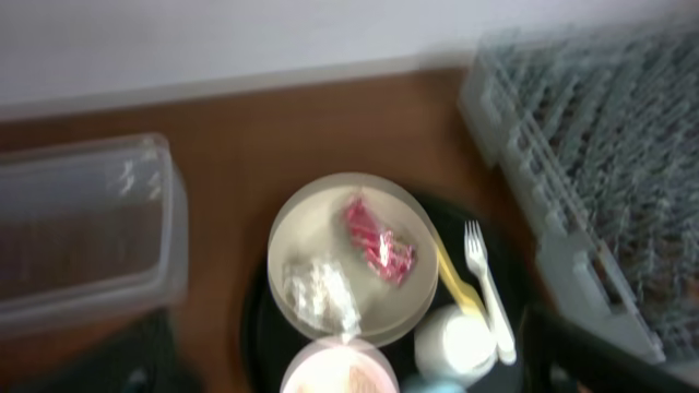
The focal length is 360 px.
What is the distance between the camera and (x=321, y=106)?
610mm

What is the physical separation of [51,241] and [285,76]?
42.3cm

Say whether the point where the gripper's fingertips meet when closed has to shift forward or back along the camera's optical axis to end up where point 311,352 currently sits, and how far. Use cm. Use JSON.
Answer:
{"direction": "forward", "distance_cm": 29.1}

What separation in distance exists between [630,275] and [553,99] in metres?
0.312

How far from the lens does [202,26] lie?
0.516 metres

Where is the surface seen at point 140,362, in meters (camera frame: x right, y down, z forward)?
(-0.047, 0.037, 0.078)

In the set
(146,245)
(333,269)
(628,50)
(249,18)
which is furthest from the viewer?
(628,50)

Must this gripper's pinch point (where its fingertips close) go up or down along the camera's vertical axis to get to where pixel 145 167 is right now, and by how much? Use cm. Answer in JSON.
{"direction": "up", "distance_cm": 7.3}

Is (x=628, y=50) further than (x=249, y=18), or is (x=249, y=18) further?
(x=628, y=50)

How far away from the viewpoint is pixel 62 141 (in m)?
0.549

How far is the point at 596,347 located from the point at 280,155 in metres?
0.520

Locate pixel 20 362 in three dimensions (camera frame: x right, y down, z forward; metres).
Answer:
(-0.372, 0.186, 0.396)

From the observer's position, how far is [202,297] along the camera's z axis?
17.30 inches

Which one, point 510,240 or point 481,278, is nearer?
point 481,278

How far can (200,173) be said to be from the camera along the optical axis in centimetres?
53.2

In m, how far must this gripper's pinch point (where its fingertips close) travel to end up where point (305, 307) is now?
0.328

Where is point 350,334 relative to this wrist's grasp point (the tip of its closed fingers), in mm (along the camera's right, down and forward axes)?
(0, 119, 301)

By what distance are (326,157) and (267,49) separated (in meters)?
0.202

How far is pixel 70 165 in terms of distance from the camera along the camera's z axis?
43.3cm

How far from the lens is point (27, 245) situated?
46.2 centimetres

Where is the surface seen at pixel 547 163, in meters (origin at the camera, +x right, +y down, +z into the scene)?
(0.257, -0.045, 0.461)

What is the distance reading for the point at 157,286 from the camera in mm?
363

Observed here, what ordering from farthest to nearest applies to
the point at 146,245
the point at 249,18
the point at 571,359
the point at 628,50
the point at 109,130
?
the point at 628,50 > the point at 109,130 > the point at 249,18 > the point at 146,245 > the point at 571,359

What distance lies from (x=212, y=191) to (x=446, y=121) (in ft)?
1.291

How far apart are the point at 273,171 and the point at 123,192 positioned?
21.3 cm

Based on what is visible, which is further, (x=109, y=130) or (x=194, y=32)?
(x=109, y=130)

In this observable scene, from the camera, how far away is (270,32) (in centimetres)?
54.7
